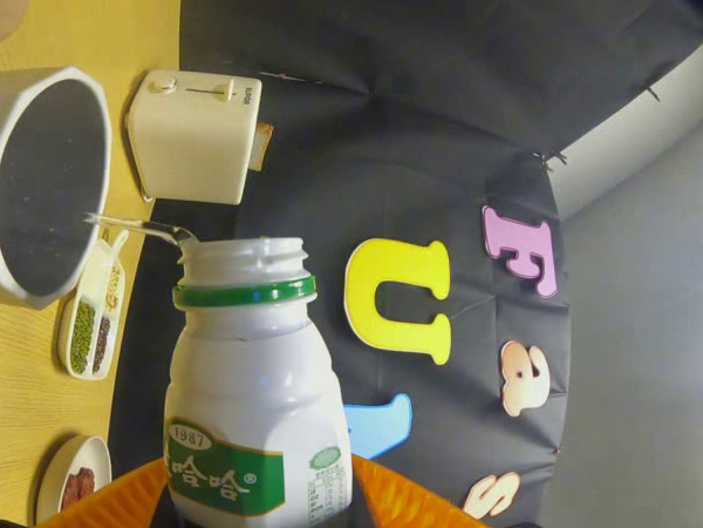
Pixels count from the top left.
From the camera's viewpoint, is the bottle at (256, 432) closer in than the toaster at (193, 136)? yes
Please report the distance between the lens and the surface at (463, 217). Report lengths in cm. 107.0
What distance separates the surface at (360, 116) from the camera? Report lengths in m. 1.033
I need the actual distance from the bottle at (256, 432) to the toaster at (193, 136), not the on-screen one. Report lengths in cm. 43.2
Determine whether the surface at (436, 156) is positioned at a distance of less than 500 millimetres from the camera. no
